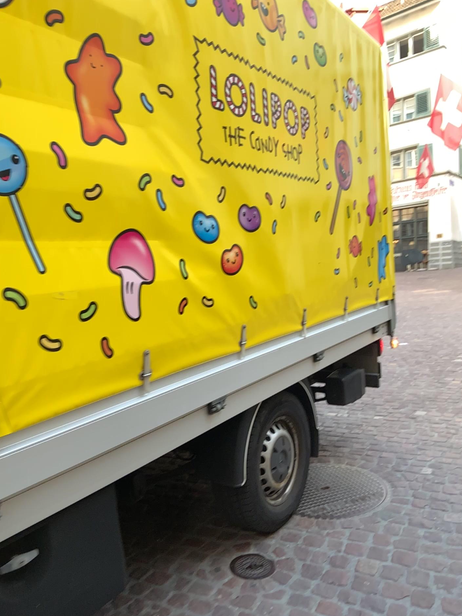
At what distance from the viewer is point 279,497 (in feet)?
8.48

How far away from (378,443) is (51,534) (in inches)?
106

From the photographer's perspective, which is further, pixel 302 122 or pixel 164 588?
pixel 302 122

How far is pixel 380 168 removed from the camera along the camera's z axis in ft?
12.2

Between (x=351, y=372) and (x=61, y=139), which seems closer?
(x=61, y=139)

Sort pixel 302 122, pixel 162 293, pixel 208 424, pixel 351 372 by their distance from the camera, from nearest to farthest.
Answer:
pixel 162 293 < pixel 208 424 < pixel 302 122 < pixel 351 372

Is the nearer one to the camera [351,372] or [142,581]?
[142,581]

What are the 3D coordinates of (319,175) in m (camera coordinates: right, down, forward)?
(0.47, -0.71, 2.81)

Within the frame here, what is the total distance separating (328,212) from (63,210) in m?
1.82

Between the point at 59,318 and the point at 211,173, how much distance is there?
2.90ft

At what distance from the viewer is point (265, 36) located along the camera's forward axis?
7.60 feet

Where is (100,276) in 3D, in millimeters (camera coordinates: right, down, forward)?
(-378, -91, 1523)

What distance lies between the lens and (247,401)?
2267 mm

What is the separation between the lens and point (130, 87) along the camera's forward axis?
164 cm

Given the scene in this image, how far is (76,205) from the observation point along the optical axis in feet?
4.76

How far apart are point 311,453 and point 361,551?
2.42ft

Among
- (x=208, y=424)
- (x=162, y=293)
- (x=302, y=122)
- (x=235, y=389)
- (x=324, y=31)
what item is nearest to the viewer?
(x=162, y=293)

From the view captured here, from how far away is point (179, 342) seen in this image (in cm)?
183

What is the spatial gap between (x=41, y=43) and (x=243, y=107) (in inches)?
38.0

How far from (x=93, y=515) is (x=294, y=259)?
4.91ft

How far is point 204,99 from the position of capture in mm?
1947

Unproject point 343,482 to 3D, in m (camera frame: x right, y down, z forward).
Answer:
(0.66, 1.02, 3.08)

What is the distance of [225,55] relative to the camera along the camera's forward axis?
2.06 metres
